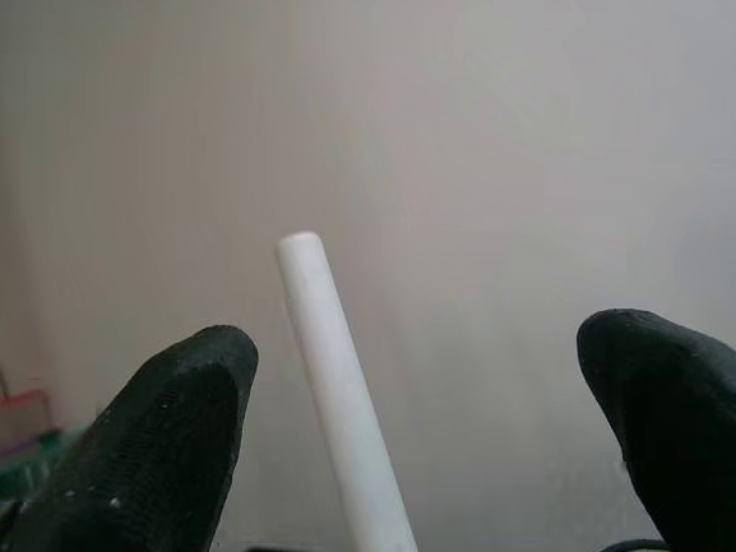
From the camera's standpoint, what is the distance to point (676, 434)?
0.225 ft

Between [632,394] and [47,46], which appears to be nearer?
[632,394]

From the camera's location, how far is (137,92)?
801mm

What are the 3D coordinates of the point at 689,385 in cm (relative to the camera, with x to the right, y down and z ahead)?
(4.2, 1.4, 6.6)

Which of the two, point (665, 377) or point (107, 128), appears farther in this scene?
point (107, 128)

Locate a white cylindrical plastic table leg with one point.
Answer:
(345, 406)

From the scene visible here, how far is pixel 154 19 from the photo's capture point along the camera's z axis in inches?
31.19

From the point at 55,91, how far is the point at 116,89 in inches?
4.74

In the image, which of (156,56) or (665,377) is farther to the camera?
(156,56)

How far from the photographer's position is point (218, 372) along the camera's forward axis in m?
0.079

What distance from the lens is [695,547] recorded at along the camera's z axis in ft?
0.215

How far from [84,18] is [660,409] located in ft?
3.226

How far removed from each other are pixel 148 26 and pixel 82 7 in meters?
0.124

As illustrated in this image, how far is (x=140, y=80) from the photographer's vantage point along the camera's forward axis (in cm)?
79.9

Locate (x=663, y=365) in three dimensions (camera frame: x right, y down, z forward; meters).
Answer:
(0.042, 0.013, 0.071)

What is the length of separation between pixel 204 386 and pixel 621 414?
0.065 m

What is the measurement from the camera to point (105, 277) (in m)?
0.829

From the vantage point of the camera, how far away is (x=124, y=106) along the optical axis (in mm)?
807
